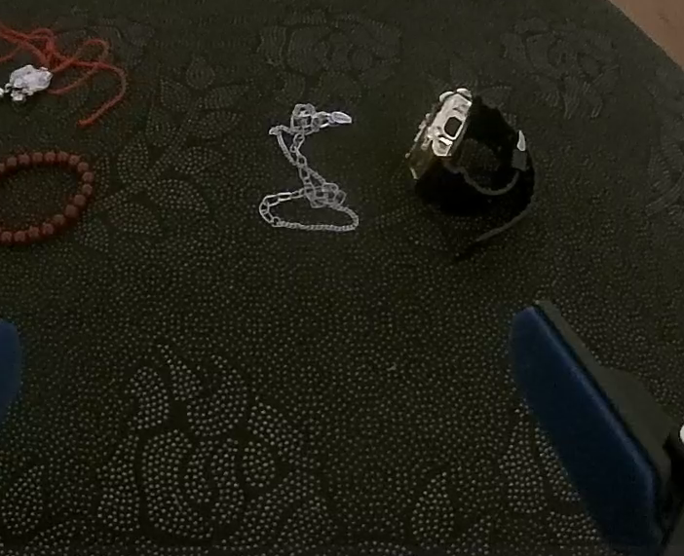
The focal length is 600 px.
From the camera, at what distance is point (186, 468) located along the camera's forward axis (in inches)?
9.15

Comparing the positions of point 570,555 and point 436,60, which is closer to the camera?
point 570,555

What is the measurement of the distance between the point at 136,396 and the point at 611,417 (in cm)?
20.8

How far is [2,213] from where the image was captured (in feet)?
0.92

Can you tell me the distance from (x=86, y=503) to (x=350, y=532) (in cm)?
10.6

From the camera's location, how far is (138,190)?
0.30 m

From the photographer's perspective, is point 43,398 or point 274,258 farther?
point 274,258

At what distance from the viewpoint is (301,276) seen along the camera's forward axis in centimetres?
28.2

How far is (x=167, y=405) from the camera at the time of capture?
244 mm

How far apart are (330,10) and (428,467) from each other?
0.30m

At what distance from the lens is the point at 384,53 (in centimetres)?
36.6

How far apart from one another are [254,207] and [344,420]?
117 mm

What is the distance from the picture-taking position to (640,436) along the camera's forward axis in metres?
0.08

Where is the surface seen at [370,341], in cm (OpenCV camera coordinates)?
(1.3, 2.9, 26.9)

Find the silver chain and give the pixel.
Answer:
(310, 182)

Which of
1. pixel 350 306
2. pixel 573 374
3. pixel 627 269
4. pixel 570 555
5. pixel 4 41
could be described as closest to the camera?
pixel 573 374

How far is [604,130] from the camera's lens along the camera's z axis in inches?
13.75

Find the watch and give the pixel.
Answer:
(471, 153)

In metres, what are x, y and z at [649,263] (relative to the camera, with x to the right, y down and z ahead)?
(0.171, 0.000, 0.303)
